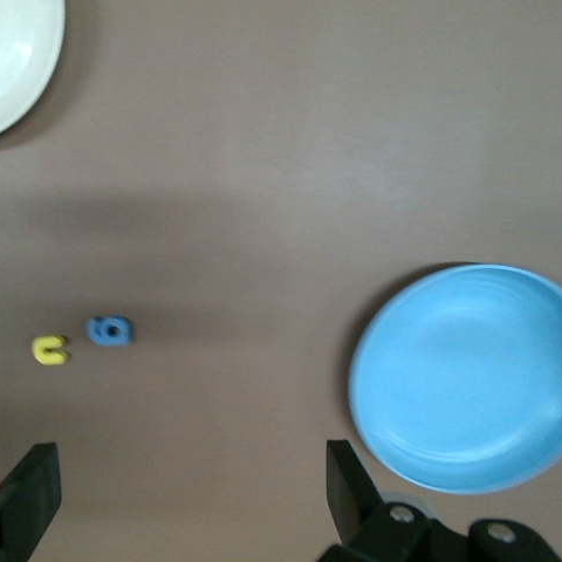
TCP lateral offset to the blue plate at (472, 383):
right: 22.4 centimetres
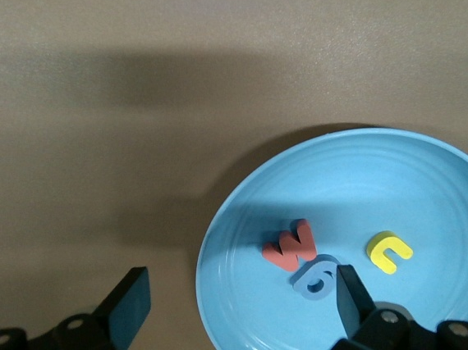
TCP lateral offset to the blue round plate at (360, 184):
right: 6.9 centimetres
